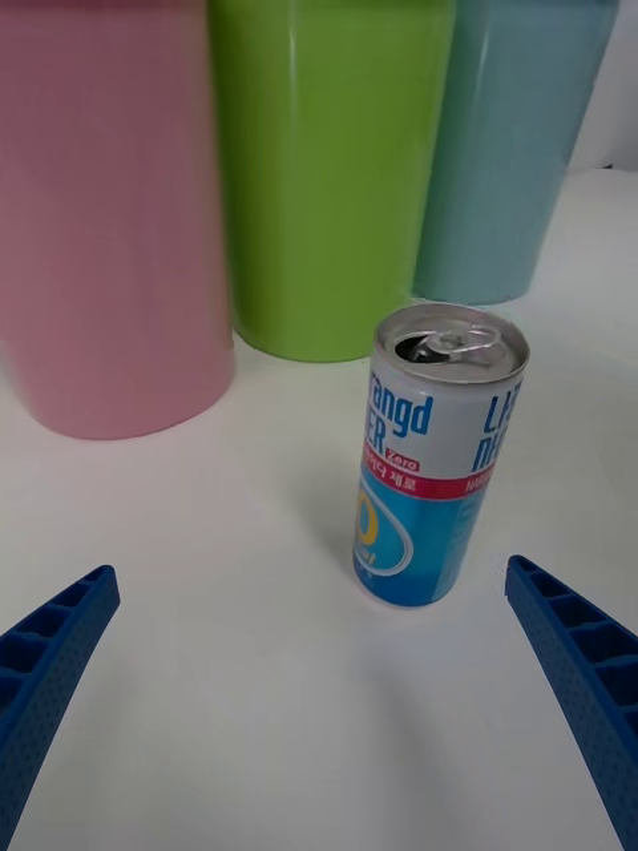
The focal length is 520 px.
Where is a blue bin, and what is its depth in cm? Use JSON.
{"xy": [511, 138], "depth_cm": 38.2}
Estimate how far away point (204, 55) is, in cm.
25.2
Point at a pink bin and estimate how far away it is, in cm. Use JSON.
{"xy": [106, 213], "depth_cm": 24.5}
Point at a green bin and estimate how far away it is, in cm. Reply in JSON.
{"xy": [326, 168], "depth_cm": 30.9}
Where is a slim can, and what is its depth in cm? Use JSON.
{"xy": [433, 452], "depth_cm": 18.0}
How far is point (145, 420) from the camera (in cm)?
32.8
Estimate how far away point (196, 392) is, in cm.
34.1
